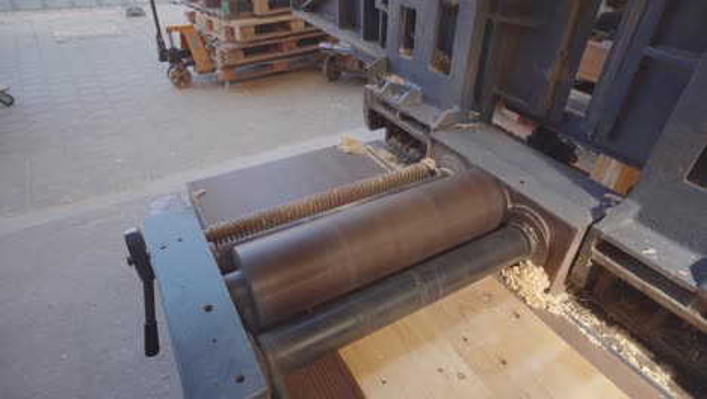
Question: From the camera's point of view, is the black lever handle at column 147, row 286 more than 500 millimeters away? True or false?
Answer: true

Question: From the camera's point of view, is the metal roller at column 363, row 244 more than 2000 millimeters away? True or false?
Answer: false

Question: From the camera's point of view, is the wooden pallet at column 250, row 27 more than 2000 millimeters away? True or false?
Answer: true

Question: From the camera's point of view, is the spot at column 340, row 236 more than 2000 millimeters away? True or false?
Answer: false

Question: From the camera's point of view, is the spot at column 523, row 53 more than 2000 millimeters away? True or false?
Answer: false

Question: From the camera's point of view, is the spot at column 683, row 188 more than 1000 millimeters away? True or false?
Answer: false

